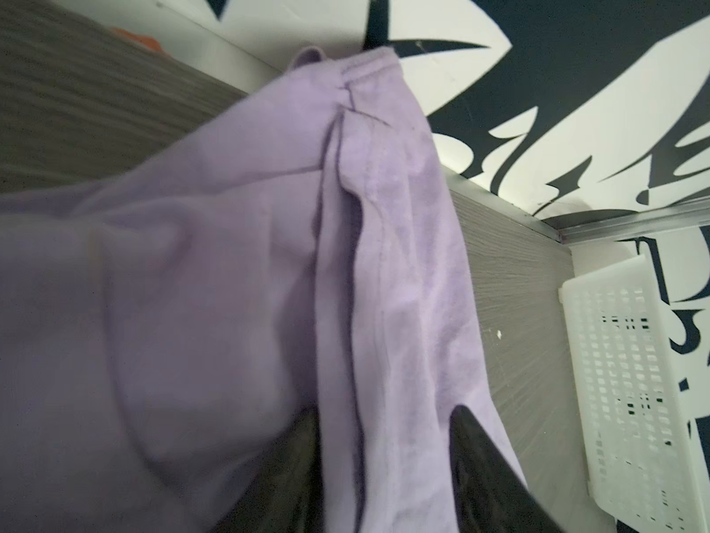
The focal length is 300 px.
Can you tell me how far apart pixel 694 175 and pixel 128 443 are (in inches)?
22.60

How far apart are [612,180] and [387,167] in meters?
0.381

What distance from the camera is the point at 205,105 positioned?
0.105 metres

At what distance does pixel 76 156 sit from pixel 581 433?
548 millimetres

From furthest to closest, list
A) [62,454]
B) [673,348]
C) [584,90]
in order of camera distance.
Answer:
[673,348] > [584,90] > [62,454]

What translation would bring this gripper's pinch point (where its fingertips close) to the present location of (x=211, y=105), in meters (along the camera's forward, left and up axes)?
(0.011, 0.058, 0.100)

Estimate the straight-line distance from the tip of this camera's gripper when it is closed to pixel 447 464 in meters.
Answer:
0.037

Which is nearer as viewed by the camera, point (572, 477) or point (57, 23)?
point (57, 23)

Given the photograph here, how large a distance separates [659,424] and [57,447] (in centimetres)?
48.7

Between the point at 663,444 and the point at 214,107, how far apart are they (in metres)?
0.498

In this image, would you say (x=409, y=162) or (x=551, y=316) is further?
(x=551, y=316)

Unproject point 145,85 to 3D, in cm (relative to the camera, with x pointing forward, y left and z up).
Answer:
(9.4, 6.2, 5.1)

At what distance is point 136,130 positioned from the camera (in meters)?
0.091

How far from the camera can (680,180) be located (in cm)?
35.1

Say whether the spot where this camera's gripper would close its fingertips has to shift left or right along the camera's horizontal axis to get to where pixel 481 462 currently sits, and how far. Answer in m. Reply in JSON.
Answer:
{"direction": "right", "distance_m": 0.021}

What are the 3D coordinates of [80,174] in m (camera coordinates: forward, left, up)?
(0.081, 0.068, 0.022)

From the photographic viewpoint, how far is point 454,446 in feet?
0.291

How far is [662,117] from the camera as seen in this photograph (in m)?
0.214

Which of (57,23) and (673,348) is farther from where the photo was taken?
(673,348)

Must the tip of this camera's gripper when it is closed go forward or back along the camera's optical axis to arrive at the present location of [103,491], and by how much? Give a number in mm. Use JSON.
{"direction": "back", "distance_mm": 18}

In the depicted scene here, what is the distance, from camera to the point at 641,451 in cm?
32.4

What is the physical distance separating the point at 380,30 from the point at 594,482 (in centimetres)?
52.8

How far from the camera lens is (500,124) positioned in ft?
0.692

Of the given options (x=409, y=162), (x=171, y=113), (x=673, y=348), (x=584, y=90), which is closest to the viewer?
(x=171, y=113)

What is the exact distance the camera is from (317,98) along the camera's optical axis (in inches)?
4.41

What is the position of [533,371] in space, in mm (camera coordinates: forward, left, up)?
(293, -185, -101)

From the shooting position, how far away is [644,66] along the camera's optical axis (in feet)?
0.535
